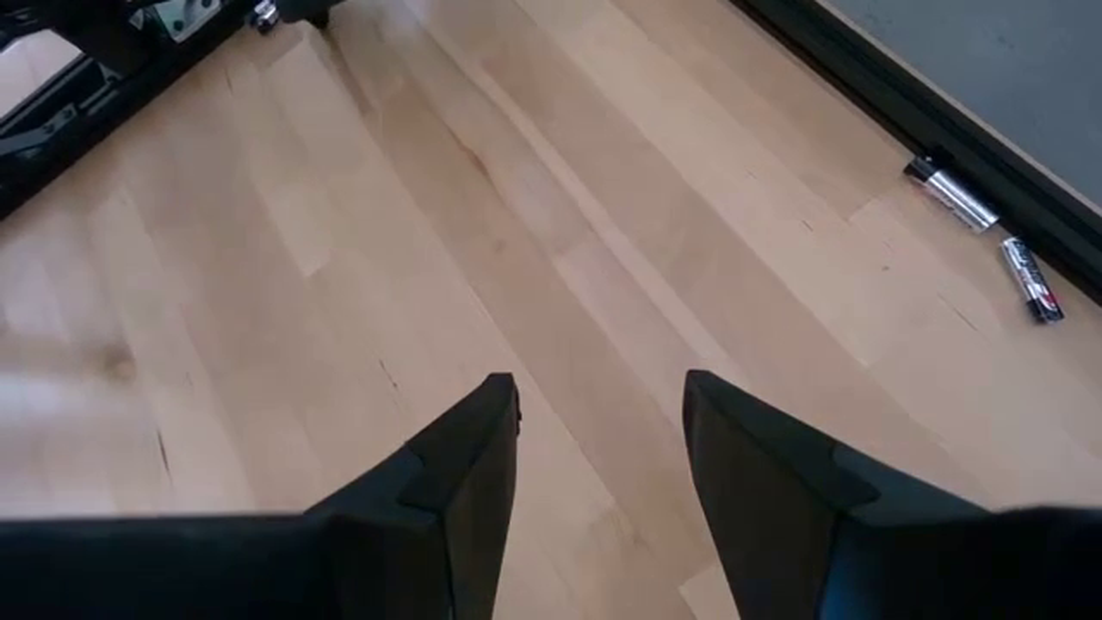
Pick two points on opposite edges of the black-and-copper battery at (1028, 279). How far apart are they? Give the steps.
True size: about 4.3 cm
Opposite edges: (1008, 240), (1051, 322)
Size in pixels = sqrt((1051 - 1008)^2 + (322 - 240)^2) = 93 px
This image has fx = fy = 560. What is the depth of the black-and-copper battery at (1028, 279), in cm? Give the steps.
Distance = focal length * true size / size in pixels = 560 * 4.3 / 93 = 25.9 cm
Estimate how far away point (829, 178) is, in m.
0.311
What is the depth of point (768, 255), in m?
0.309
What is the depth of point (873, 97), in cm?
31.0
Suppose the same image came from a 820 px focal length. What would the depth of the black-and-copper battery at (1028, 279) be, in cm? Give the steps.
Distance = focal length * true size / size in pixels = 820 * 4.3 / 93 = 37.9 cm
